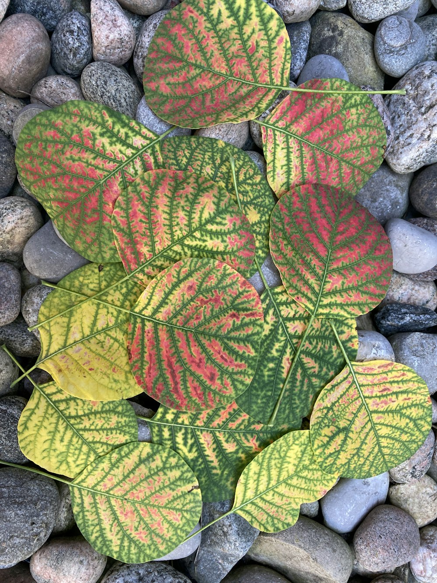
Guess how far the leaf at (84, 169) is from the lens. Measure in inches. 10.1
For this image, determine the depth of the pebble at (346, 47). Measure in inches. 11.5
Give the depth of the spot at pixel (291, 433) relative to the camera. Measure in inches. 10.7
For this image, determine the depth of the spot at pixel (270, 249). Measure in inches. 10.5
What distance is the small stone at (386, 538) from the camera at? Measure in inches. 11.4
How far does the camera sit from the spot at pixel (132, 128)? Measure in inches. 10.2
